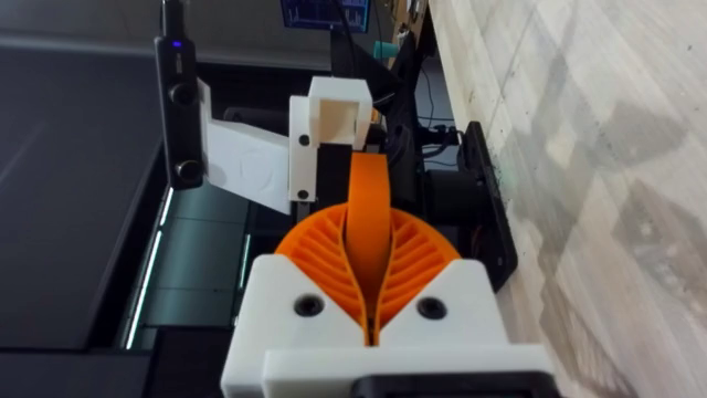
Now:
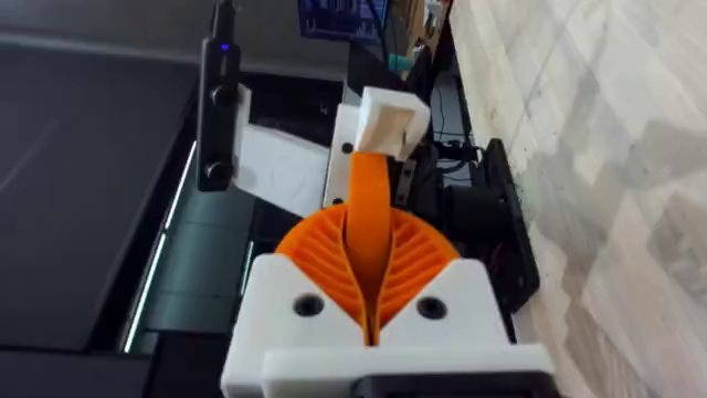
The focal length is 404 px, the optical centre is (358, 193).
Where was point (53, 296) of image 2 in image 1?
[50, 298]
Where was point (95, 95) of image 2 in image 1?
[80, 94]
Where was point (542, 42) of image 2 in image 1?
[515, 22]
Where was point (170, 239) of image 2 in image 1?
[167, 235]
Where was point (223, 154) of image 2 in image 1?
[191, 151]
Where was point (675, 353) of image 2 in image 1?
[639, 325]
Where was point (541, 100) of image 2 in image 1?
[515, 81]
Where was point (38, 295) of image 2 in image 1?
[34, 298]
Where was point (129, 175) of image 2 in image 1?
[120, 173]
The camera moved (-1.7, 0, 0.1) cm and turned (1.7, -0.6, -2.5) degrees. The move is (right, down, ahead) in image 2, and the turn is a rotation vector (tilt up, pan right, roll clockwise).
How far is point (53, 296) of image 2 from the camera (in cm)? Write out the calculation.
Same point in image 1: (50, 298)
Lens distortion: small
Corrected for the turn = (50, 298) rotated by (-1.7, 0.6, 2.5) degrees = (50, 297)
Parallax in x = 50 - 53 = -3 px, too small to triangulate
Estimated depth ≈ 238.8 cm
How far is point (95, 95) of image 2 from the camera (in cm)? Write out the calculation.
Same point in image 1: (80, 94)
Lens distortion: small
Corrected for the turn = (80, 94) rotated by (-1.7, 0.6, 2.5) degrees = (92, 96)
Parallax in x = 92 - 95 = -3 px, too small to triangulate
Estimated depth ≈ 313.4 cm
